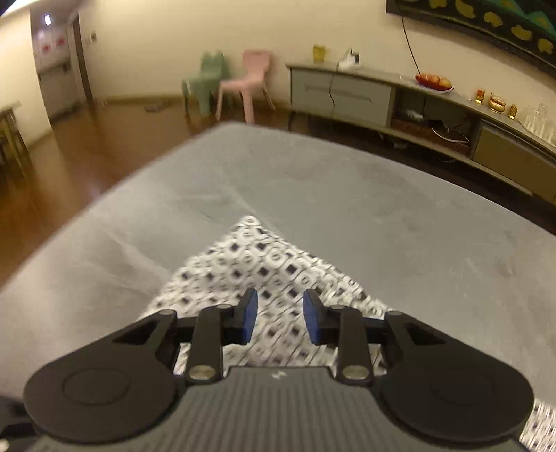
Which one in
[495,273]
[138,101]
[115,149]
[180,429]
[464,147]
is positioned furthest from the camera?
[138,101]

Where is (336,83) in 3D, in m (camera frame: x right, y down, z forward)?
(0.297, -0.832, 1.194)

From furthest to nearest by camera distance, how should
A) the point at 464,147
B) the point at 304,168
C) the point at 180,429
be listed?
the point at 464,147, the point at 304,168, the point at 180,429

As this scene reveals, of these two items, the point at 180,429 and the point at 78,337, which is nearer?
the point at 180,429

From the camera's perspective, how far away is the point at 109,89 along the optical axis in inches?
109.42

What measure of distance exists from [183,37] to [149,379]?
267.3cm

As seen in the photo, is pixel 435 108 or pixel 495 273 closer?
pixel 495 273

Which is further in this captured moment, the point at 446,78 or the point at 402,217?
the point at 446,78

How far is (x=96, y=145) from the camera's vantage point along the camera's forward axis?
164.3 centimetres

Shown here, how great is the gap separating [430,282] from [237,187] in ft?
0.78

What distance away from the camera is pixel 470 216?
0.27 metres

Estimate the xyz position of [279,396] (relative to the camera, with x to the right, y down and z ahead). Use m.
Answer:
(0.000, 0.036, 0.052)

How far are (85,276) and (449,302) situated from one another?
1.170 ft

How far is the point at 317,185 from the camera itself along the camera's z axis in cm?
31.0

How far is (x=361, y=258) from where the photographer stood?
9.08 inches

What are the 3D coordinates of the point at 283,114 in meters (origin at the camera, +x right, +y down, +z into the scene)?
(0.018, -0.905, 1.752)

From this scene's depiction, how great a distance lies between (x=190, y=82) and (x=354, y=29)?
1.32 meters

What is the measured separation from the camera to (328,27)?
1.24 m

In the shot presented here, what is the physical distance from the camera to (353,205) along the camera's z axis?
0.934ft

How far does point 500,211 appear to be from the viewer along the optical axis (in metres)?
0.28

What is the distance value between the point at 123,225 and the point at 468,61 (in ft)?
5.62

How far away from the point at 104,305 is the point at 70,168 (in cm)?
194.5

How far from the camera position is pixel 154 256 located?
0.23 m
